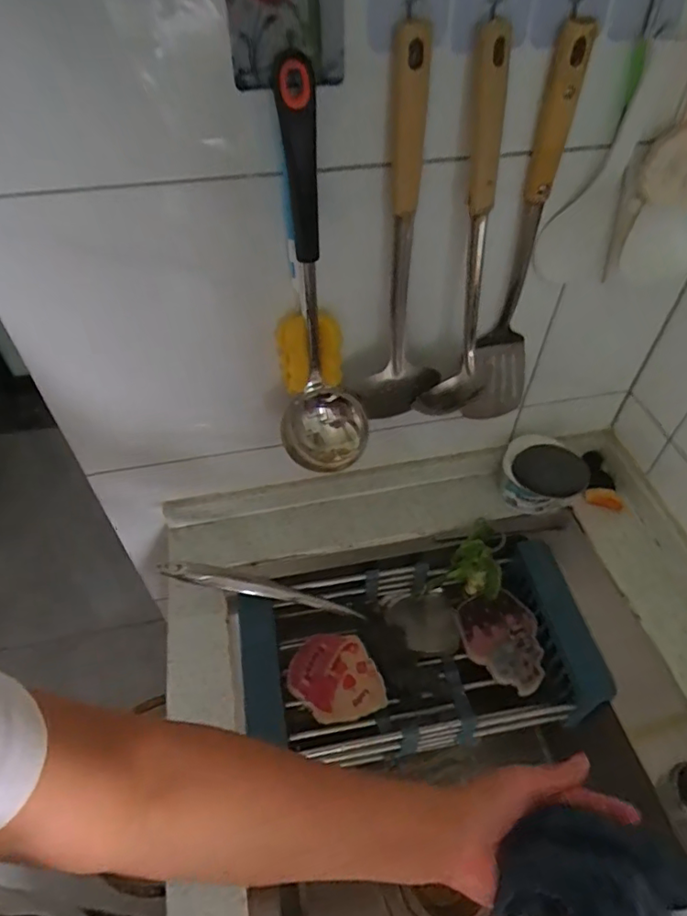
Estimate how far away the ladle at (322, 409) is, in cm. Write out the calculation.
Edges: (308, 60), (316, 471)
Real size parallel to the image plane ≈ 34.1 cm
Size in pixels = √((316 - 308)² + (471 - 60)²) = 411 px
Focal length ≈ 550 px
Distance from the camera = focal length × real size / size in pixels = 550 × 34.1 / 411 = 45.6 cm
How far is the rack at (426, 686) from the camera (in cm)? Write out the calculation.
Edges: (243, 701), (590, 630)
Real size parallel to the image plane ≈ 42.3 cm
Size in pixels = √((590 - 243)² + (701 - 630)²) = 354 px
Distance from the camera = focal length × real size / size in pixels = 550 × 42.3 / 354 = 65.7 cm
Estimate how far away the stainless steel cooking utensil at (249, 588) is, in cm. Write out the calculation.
Edges: (159, 569), (364, 614)
Real size parallel to the image plane ≈ 24.8 cm
Size in pixels = √((364 - 159)² + (614 - 569)²) = 210 px
Distance from the camera = focal length × real size / size in pixels = 550 × 24.8 / 210 = 65.0 cm
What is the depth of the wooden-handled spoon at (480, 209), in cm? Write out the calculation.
Edges: (507, 19), (442, 416)
Real size parallel to the image plane ≈ 34.9 cm
Size in pixels = √((507 - 442)² + (416 - 19)²) = 402 px
Distance from the camera = focal length × real size / size in pixels = 550 × 34.9 / 402 = 47.7 cm
